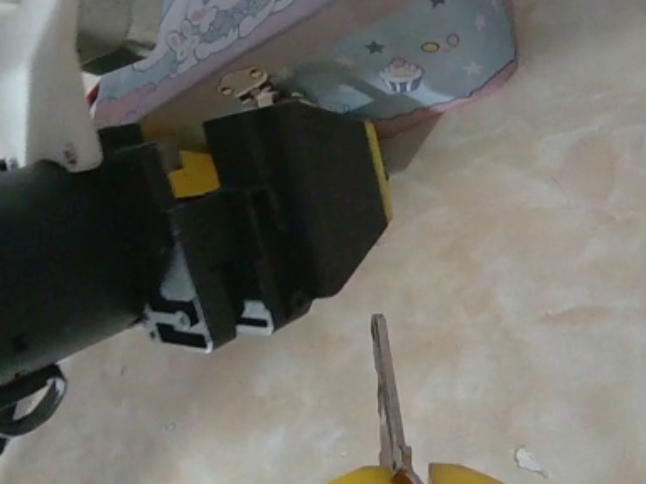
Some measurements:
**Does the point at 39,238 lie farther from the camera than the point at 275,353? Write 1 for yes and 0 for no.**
0

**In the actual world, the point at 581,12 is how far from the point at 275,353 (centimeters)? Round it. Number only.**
18

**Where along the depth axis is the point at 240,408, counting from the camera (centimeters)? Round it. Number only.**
29

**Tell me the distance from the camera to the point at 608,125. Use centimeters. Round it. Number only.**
22

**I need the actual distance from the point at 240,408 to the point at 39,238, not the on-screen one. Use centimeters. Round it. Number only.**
14

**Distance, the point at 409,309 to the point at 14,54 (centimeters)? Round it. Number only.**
15

